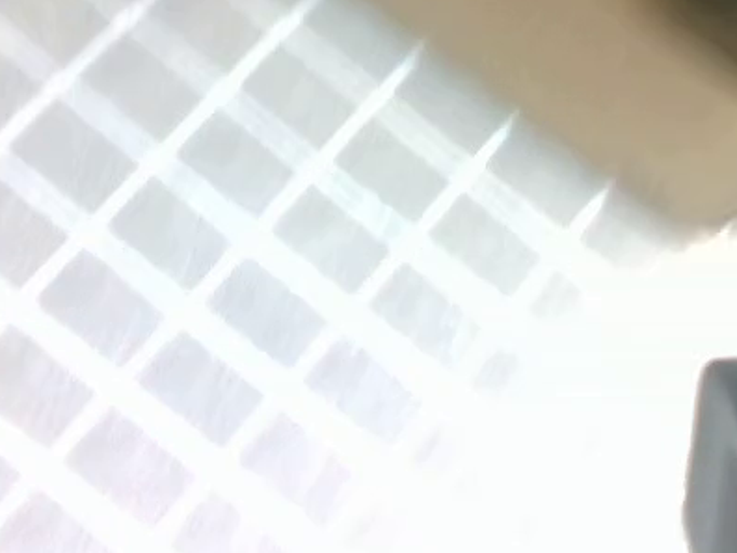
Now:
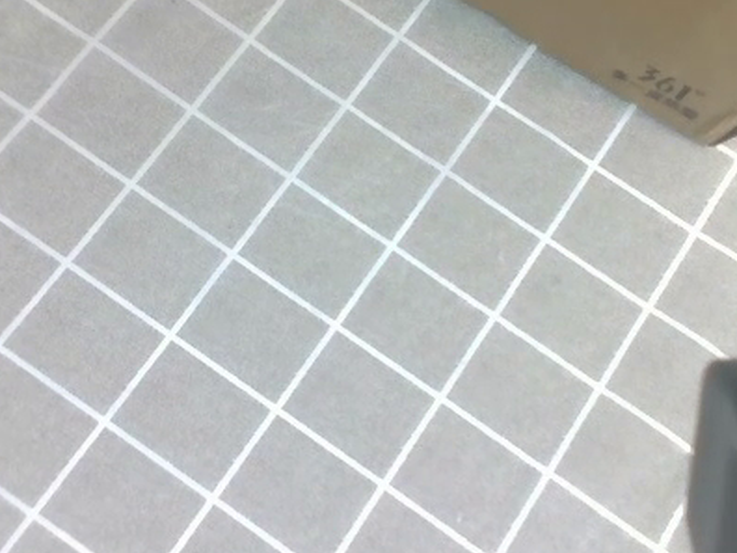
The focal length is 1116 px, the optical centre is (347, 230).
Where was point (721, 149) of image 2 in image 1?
[694, 229]
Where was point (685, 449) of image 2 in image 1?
[625, 534]
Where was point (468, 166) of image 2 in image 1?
[439, 230]
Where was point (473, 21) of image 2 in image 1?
[458, 78]
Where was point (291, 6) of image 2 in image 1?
[273, 50]
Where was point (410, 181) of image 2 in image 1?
[378, 241]
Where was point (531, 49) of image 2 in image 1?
[514, 111]
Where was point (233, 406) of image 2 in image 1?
[180, 462]
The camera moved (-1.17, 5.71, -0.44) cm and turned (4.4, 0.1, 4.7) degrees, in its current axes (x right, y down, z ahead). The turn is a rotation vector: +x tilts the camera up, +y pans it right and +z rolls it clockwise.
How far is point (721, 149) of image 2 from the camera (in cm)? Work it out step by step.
In image 1: (694, 229)
Lens distortion: small
With the camera's turn undone = (694, 229) rotated by (-4.4, -0.1, -4.7) degrees = (695, 286)
Shift in y = 286 - 149 = 137 px
Pixels from centre = 286 - 230 = 56 px
Depth = (focal length * move down - pixels from centre * move ahead) / shift = (1116 * 5.71 - 56 * (-0.44)) / 137 = (6372.36 - (-24.64)) / 137 = 6397 / 137 = 46.7 cm
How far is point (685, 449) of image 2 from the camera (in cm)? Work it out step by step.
In image 1: (625, 534)
Lens distortion: small
With the camera's turn undone = (625, 534) rotated by (-4.4, -0.1, -4.7) degrees = (658, 603)
Shift in y = 603 - 449 = 154 px
Pixels from centre = 603 - 230 = 373 px
Depth = (focal length * move down - pixels from centre * move ahead) / shift = (1116 * 5.71 - 373 * (-0.44)) / 154 = (6372.36 - (-164.12)) / 154 = 6536.48 / 154 = 42.4 cm
